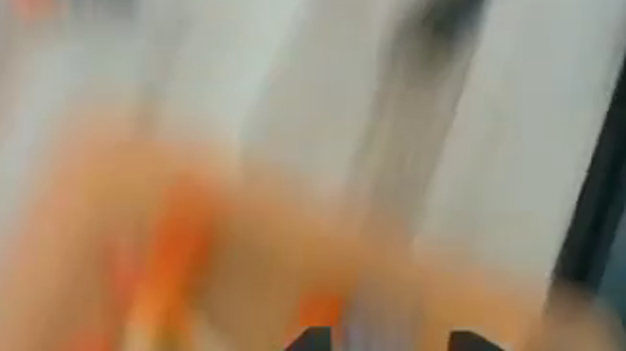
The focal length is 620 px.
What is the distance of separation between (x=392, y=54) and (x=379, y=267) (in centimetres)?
8.8

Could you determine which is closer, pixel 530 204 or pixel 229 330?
pixel 229 330

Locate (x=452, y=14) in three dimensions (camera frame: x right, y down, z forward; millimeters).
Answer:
(58, -67, 267)

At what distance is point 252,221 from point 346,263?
0.040 m

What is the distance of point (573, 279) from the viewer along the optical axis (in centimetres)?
25.1

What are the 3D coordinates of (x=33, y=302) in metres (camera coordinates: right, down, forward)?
(-0.104, 0.047, 0.230)

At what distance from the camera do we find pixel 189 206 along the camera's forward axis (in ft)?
0.793

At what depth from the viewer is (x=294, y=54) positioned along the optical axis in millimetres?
258

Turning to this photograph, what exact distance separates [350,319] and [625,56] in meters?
0.165

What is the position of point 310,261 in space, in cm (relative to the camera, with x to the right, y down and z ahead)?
(-0.1, 3.4, 24.1)

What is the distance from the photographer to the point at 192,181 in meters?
0.244

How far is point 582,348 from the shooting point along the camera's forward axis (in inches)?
9.61

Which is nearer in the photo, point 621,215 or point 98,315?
point 98,315

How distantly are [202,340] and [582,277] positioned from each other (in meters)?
0.157

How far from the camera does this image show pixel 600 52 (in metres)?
0.270

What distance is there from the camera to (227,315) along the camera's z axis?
235 mm

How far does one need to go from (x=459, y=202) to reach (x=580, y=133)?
62 mm

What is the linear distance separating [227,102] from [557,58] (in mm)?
141

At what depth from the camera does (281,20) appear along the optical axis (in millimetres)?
260

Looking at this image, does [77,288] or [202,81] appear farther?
[202,81]

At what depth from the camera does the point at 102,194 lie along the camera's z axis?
240mm
